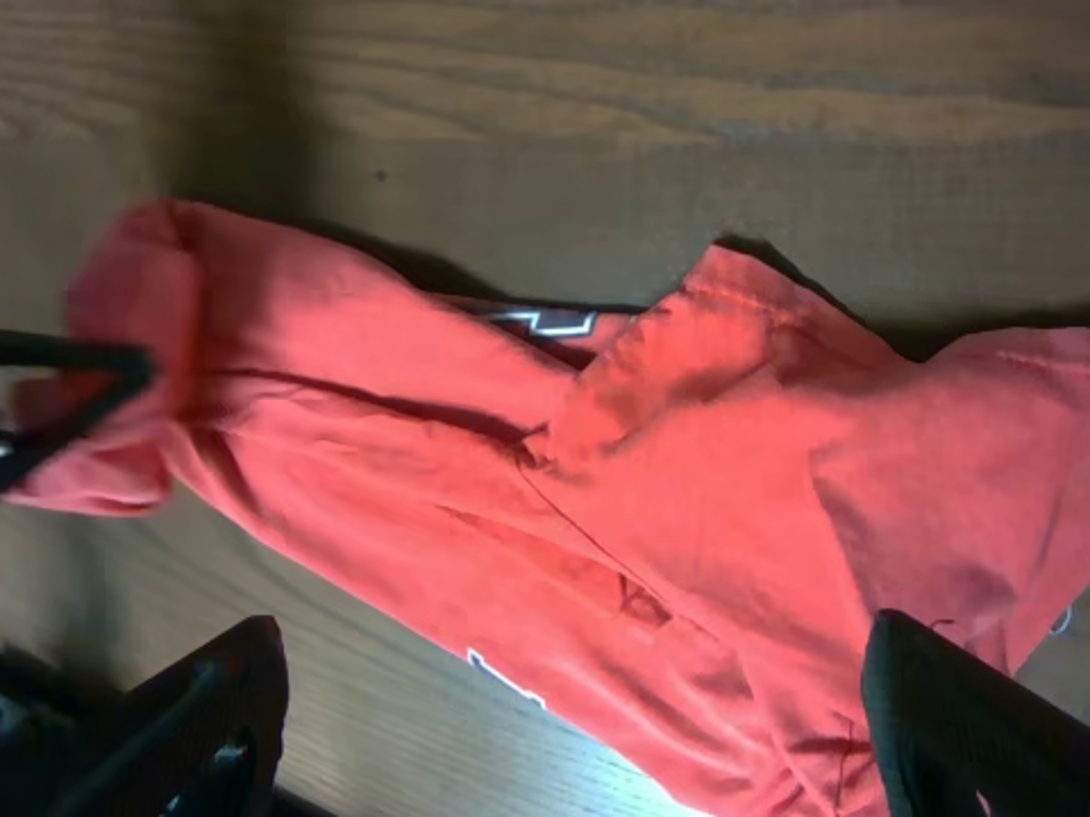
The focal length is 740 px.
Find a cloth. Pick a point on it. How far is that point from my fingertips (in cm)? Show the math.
Where the fingertips would meet: pixel (568, 675), depth ≈ 9.5 cm
Cloth: pixel (639, 502), depth ≈ 28.3 cm
Ahead = object depth − fingertip depth = 28.3 − 9.5 = 18.8 cm
Right of the fingertips ≈ 2.7 cm
Down from the fingertips ≈ 0.3 cm
Total distance = √(ahead² + right² + down²) = √(18.8² + 2.7² + 0.3²) = 19.0 cm
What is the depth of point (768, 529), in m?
0.257
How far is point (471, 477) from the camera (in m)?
0.333
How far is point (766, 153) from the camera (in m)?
0.277
